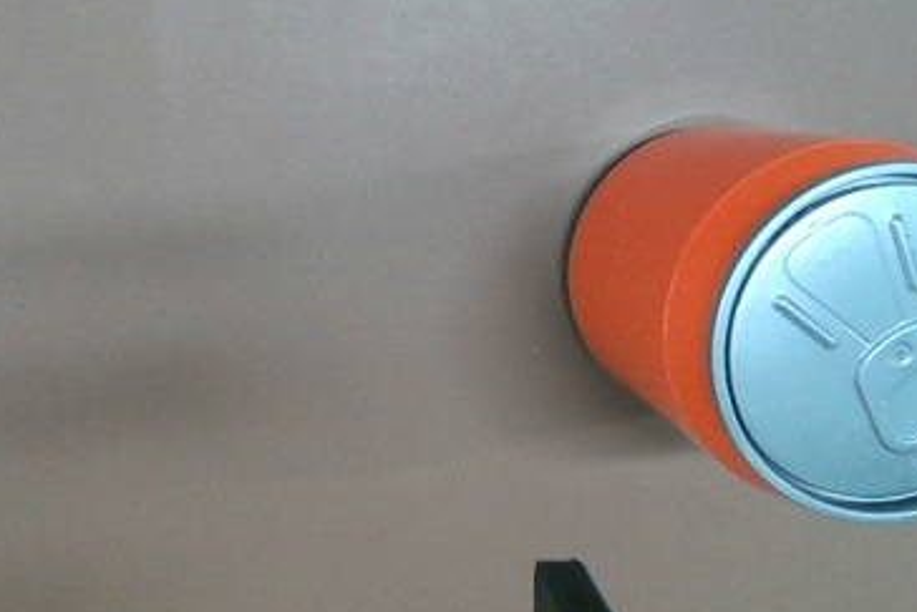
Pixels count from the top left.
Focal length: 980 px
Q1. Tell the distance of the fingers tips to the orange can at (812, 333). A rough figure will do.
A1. Roughly 37 cm.

